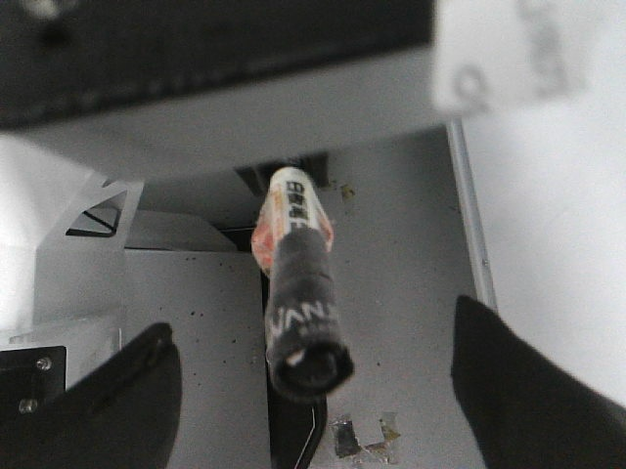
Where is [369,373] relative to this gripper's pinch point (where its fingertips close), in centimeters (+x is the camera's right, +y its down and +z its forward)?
(12.3, 28.8, 91.1)

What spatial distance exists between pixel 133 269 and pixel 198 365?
0.181 m

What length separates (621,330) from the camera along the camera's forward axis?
293mm

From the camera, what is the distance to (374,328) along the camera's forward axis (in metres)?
1.048

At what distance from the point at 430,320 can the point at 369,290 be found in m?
0.145

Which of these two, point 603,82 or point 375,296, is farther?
point 375,296

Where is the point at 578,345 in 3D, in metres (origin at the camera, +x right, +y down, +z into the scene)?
(0.176, 0.080, 0.318)

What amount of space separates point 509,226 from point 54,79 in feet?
1.087

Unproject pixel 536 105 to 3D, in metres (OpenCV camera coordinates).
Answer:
(0.166, -0.087, 0.356)

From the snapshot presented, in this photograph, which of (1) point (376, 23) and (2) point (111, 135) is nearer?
(1) point (376, 23)

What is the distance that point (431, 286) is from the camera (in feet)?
3.460

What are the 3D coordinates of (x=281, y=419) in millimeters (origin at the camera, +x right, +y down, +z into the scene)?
(-53, 362, 893)

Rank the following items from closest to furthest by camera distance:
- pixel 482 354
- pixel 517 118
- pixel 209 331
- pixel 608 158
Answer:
pixel 482 354
pixel 608 158
pixel 517 118
pixel 209 331

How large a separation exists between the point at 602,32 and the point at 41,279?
49.2 cm

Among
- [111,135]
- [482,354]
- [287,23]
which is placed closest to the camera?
[482,354]

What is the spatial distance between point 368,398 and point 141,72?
0.988 m

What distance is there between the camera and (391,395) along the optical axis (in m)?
1.012

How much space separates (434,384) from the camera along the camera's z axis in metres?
1.006

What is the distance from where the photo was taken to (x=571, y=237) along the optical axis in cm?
32.7

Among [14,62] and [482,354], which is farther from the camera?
[14,62]

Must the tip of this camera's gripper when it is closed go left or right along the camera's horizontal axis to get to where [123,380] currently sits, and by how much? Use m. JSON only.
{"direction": "left", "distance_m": 0.036}

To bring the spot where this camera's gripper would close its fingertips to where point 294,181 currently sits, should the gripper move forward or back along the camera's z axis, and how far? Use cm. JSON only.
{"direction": "forward", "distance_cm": 6.3}

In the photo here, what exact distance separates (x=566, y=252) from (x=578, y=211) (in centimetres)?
2.9

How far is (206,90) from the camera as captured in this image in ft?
0.436

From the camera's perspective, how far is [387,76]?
0.478 feet

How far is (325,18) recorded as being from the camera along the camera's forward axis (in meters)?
0.124

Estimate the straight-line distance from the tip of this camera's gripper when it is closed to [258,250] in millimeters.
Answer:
75
